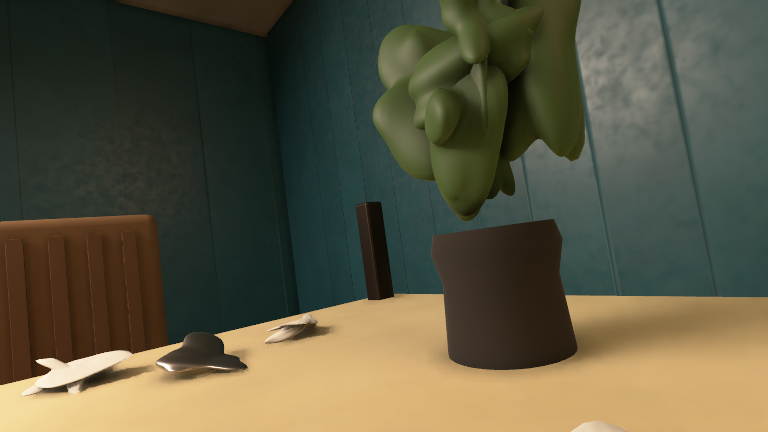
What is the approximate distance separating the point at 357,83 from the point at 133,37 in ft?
4.536

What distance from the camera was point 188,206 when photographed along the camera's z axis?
233.4 centimetres

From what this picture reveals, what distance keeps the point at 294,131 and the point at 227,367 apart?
84.13 inches

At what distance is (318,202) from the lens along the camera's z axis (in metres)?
2.362

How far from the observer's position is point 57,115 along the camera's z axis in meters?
2.012

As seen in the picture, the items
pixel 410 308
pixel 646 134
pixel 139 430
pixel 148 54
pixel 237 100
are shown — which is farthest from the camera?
pixel 237 100

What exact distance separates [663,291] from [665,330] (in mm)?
662

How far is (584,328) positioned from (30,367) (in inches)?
66.42

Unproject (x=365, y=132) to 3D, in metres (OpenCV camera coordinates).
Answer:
(-0.092, -0.414, 1.970)

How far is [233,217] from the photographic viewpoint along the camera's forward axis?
248.8 centimetres

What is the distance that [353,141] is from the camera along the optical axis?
6.733ft

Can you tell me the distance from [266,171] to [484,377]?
2.469m

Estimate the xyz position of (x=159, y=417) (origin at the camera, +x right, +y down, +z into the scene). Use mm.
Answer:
(-244, 219, 432)

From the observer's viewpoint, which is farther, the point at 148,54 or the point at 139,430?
the point at 148,54

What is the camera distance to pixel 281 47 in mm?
2614

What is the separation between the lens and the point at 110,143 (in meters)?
2.137

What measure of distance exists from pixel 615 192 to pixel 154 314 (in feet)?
5.549

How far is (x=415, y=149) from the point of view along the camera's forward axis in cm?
51.0

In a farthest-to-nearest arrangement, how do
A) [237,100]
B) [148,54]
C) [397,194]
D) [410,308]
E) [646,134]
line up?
[237,100], [148,54], [397,194], [646,134], [410,308]

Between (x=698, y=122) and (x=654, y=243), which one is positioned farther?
(x=654, y=243)

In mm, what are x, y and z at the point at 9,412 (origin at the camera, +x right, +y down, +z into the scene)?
(-498, 261, 529)

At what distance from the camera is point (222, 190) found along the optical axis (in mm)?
2470
